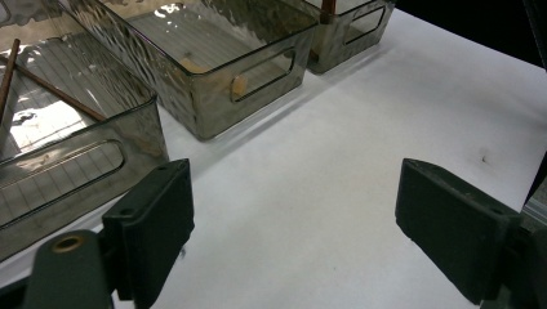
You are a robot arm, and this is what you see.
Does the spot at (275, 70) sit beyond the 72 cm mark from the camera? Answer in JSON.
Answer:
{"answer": false}
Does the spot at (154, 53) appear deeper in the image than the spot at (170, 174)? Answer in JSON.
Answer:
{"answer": true}
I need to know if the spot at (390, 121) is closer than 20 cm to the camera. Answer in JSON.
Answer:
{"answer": false}
